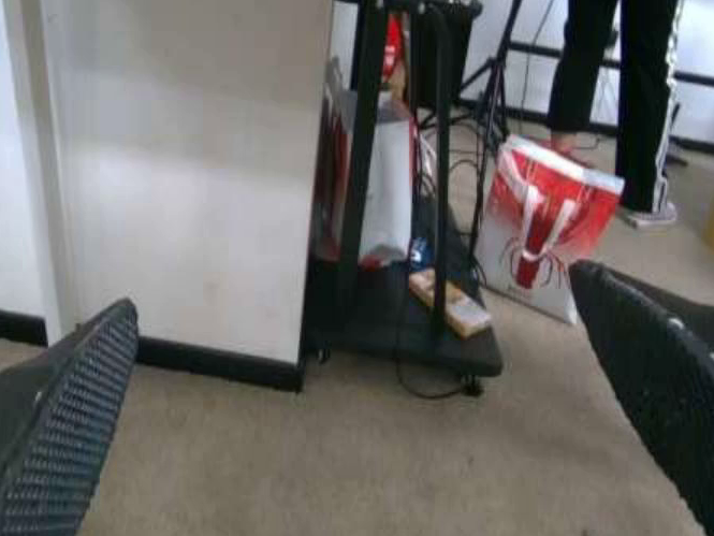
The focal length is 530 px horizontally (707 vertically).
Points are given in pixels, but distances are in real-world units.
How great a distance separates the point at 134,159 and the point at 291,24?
31.1 centimetres

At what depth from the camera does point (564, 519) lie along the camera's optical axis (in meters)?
0.905

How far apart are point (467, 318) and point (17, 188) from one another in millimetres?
880

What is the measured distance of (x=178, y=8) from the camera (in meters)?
0.752

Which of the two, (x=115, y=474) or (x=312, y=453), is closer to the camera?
(x=115, y=474)

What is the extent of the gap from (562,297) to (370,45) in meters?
0.748

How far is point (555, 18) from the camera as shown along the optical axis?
106.82 inches

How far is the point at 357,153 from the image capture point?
0.966 m

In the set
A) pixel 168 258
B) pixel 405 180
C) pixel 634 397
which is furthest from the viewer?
pixel 405 180

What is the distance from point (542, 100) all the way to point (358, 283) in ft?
6.591

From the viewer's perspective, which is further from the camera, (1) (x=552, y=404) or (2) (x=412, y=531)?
(1) (x=552, y=404)

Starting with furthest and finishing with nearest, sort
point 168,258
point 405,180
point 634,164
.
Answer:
point 634,164
point 405,180
point 168,258

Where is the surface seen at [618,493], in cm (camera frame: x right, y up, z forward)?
(46.5, -30.2, 97.8)

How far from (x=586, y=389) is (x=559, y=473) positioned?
26.0 cm

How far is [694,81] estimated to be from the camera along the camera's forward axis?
2674 millimetres

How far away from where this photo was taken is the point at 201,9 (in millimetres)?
755

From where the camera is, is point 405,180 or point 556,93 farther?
point 556,93

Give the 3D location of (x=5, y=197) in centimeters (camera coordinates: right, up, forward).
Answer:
(-61.2, 9.2, 85.3)

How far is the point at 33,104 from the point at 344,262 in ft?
1.891

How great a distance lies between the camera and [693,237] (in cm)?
201.2

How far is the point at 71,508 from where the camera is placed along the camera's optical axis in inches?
3.36

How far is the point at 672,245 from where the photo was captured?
6.312ft

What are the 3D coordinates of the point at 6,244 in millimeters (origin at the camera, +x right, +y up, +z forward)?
(-633, 31, 886)
